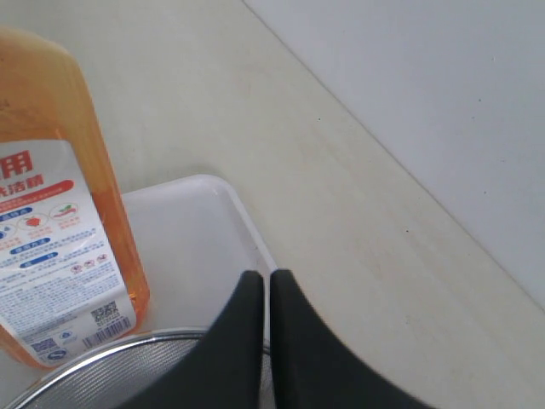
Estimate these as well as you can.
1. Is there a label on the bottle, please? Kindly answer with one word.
Yes
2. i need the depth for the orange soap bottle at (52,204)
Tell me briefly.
The camera is 0.178 meters from the orange soap bottle at (52,204).
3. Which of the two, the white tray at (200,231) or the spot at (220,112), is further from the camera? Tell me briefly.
The more distant is the spot at (220,112).
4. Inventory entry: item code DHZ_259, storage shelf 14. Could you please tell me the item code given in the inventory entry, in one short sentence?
The item code is DHZ_259.
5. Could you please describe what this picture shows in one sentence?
An orange bottle with a printed label stands by a white tray and a round metal mesh item on a pale surface, with dark gripper fingers at the bottom edge.
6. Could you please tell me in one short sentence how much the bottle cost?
I can't tell the bottle's price from the photo.
